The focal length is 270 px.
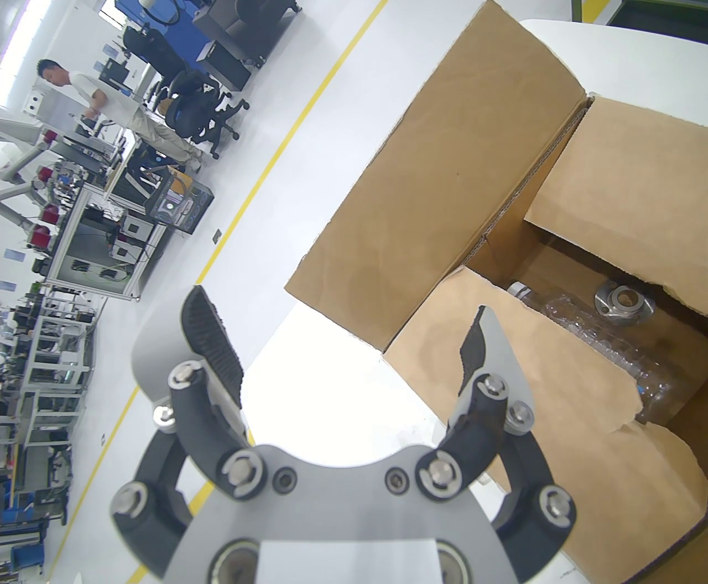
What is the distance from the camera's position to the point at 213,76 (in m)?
2.71

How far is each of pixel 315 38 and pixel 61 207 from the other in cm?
302.8

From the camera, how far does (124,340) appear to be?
2.90 meters

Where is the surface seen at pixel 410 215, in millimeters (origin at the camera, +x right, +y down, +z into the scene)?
(60, -71, 239)

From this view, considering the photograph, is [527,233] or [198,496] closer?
[527,233]

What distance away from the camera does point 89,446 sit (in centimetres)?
286.8

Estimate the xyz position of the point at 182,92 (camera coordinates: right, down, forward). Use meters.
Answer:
(-1.487, -1.859, 2.286)

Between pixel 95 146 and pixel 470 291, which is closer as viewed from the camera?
pixel 470 291

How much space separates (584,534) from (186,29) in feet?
13.81

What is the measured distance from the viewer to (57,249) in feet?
7.59

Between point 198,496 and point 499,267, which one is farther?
point 198,496

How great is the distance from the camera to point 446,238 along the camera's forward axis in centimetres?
24.3

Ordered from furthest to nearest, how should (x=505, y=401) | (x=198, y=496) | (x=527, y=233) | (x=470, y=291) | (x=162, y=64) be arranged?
1. (x=162, y=64)
2. (x=198, y=496)
3. (x=527, y=233)
4. (x=470, y=291)
5. (x=505, y=401)

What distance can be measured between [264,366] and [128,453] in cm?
267.6

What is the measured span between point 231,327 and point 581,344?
182.8 centimetres

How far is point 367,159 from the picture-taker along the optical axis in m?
1.42

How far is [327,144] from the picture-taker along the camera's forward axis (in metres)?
1.65

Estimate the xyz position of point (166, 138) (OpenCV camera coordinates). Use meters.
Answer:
(-1.772, -1.553, 2.511)

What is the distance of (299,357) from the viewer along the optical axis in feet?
1.82

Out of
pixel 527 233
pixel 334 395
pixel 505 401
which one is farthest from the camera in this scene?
pixel 334 395

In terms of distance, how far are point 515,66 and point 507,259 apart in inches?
7.26

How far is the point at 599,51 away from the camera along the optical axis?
34.4 centimetres

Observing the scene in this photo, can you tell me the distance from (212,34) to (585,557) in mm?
3804
